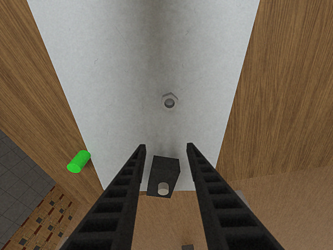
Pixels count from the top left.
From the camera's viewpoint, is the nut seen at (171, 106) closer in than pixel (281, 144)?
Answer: Yes.
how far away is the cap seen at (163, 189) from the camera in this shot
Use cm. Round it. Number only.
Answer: 25
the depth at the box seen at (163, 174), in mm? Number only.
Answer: 252
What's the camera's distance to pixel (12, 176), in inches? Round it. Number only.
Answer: 15
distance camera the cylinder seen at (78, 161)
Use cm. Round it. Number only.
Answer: 24
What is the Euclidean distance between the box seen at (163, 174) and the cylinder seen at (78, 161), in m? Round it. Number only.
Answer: 0.16
